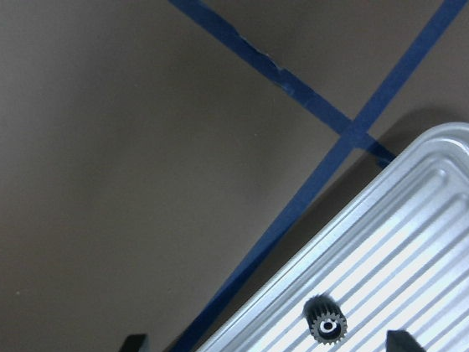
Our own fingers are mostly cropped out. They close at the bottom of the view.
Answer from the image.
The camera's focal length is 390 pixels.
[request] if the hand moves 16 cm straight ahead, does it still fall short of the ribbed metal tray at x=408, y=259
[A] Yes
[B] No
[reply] B
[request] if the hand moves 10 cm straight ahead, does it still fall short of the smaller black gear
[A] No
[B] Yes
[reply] A
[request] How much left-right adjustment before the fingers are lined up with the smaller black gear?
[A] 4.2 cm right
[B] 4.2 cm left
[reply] A
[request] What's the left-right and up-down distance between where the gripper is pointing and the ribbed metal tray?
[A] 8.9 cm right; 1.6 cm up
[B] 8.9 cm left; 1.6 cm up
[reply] A
